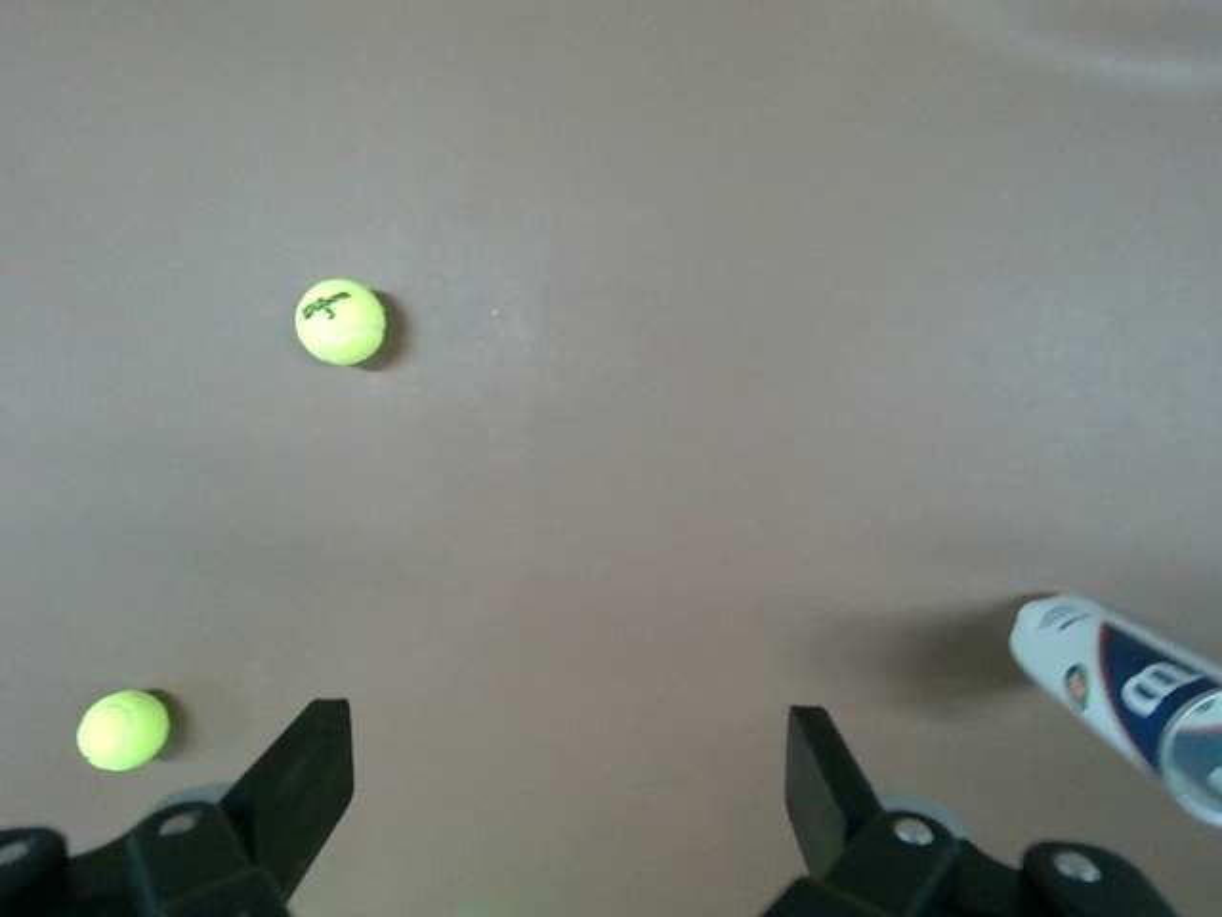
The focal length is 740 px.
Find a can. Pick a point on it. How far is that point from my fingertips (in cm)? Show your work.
Where the fingertips would meet: pixel (570, 746), depth ≈ 16.4 cm
Can: pixel (1148, 696), depth ≈ 41.6 cm
Forward = object depth - fingertip depth = 41.6 - 16.4 = 25.2 cm
Right of the fingertips ≈ 31.2 cm
Down from the fingertips ≈ 6.8 cm
Straight-line distance = √(forward² + right² + down²) = √(25.2² + 31.2² + 6.8²) = 40.7 cm
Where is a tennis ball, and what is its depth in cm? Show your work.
Location: (340, 316)
Opposite edges: (296, 321), (384, 321)
Apparent size = 384 - 296 = 88 px
True size ≈ 6.8 cm
Distance = focal length · true size / apparent size = 740 · 6.8 / 88 = 57.2 cm
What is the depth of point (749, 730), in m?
0.630
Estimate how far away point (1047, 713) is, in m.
0.600
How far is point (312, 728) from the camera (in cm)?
13.4
